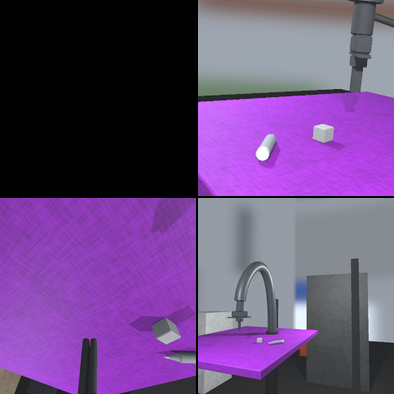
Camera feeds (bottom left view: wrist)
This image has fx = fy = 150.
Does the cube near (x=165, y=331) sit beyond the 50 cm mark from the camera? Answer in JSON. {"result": false}
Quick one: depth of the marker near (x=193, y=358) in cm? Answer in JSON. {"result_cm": 26.4}
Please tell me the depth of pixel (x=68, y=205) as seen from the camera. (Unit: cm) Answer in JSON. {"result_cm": 12.6}
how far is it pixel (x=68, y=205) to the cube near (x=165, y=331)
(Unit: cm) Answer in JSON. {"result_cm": 18.6}
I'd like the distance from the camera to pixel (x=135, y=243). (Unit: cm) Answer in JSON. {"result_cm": 14.6}
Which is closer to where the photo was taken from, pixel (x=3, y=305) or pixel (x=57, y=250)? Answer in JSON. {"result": "pixel (x=57, y=250)"}
